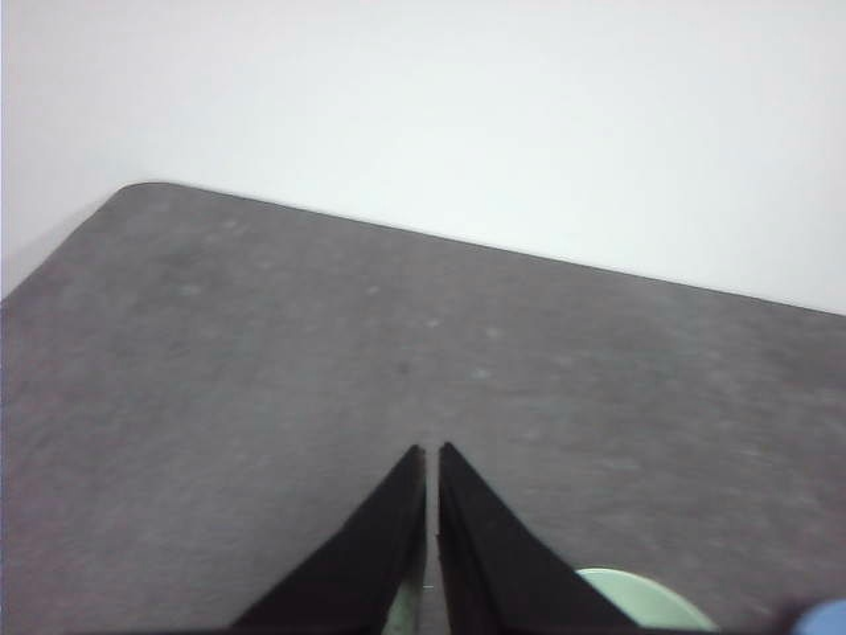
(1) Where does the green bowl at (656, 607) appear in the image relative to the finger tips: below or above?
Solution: below
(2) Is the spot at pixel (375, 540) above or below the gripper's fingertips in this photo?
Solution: below
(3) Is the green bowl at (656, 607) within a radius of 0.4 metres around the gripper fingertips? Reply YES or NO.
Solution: YES
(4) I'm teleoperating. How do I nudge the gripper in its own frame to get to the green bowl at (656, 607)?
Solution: 0.130 metres to the right, 0.213 metres down and 0.168 metres forward
